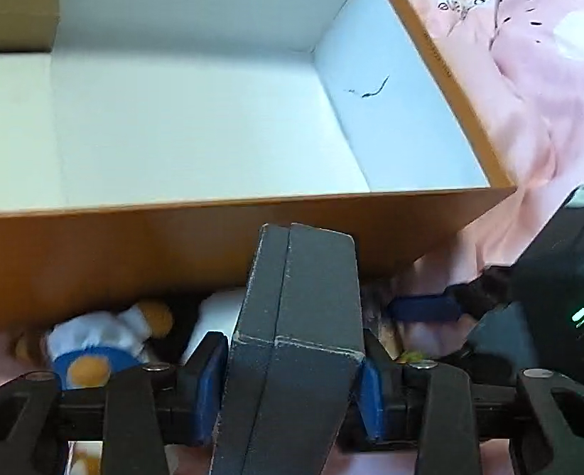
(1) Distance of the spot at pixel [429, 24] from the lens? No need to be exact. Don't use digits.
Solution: Fifty-eight centimetres.
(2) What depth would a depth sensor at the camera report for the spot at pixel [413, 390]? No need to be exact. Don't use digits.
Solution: Ten centimetres.
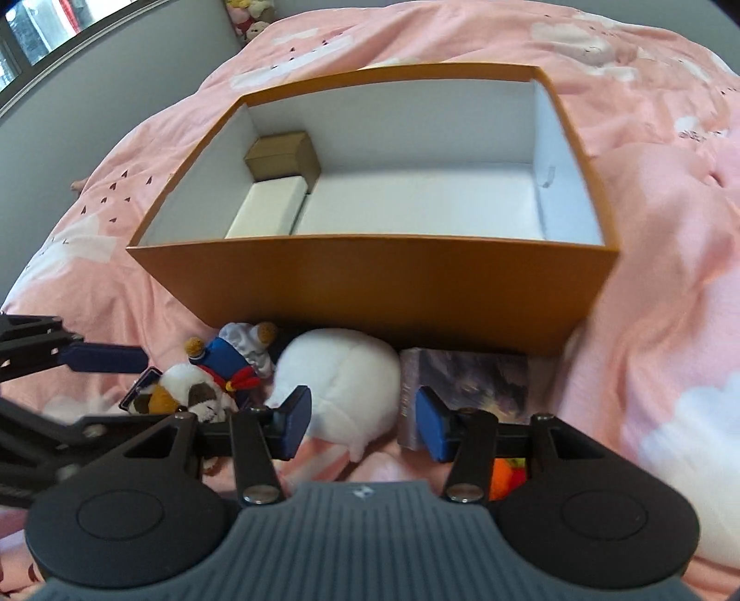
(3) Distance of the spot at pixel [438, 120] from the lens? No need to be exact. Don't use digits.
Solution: Twenty-eight centimetres.
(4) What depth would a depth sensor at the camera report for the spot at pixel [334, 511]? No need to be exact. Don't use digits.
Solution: Five centimetres.
